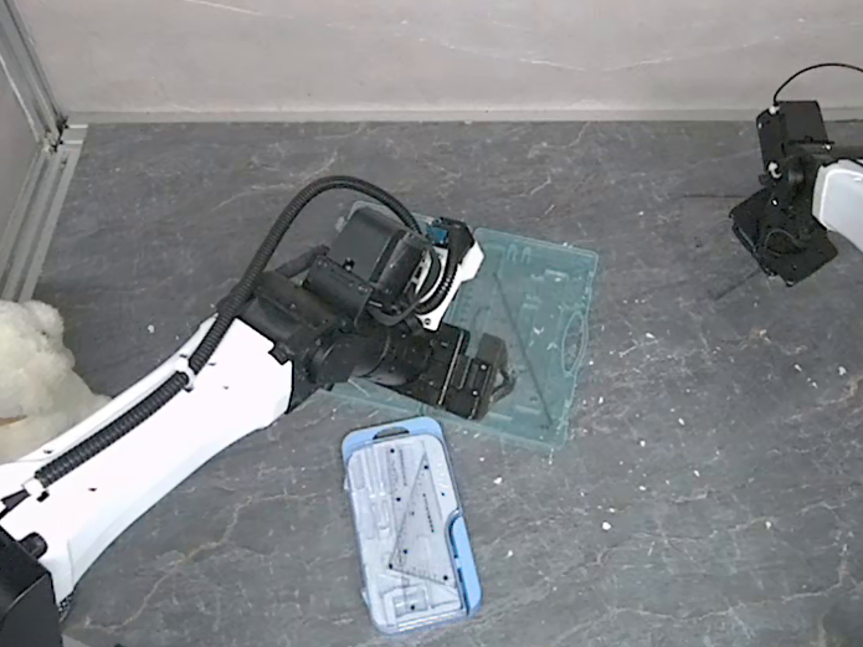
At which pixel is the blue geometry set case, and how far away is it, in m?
(419, 558), 0.849 m
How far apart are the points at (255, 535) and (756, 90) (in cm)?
86.2
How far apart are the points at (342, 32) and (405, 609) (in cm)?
68.4
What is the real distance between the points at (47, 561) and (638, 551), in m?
0.60
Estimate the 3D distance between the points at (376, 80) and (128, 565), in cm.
66.2
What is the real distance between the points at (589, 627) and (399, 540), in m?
0.19
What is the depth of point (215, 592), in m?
0.85
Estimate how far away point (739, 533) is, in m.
0.88
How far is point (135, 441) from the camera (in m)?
0.49
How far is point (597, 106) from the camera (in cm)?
127.0
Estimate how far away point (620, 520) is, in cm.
88.9
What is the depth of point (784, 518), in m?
0.89
